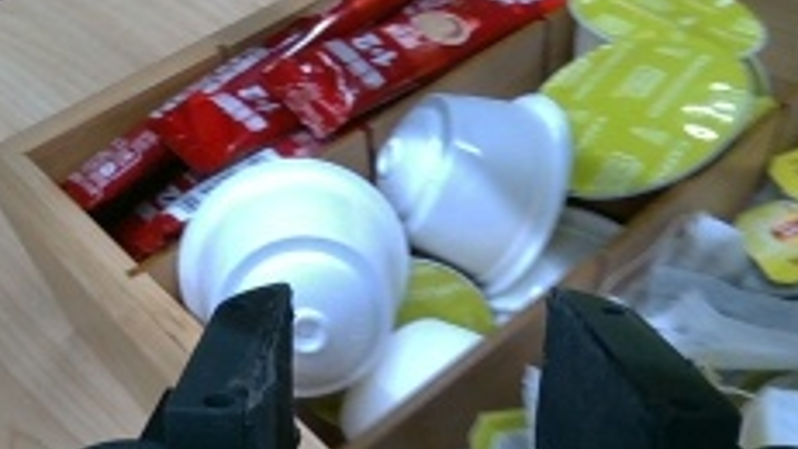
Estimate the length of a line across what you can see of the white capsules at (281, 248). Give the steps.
Physical size ≈ 4.9 cm
Endpoints: (212, 194), (389, 332)
Size in pixels = √((389 − 212)² + (332 − 194)²) = 224 px
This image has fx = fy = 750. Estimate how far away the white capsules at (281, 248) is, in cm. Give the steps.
Distance from the camera = focal length × physical size / size in pixels = 750 × 4.9 / 224 = 16.4 cm
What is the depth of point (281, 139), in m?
0.196
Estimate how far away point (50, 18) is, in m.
0.429
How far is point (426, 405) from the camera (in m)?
0.136
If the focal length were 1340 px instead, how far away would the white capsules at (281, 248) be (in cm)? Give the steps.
Distance from the camera = focal length × physical size / size in pixels = 1340 × 4.9 / 224 = 29.3 cm
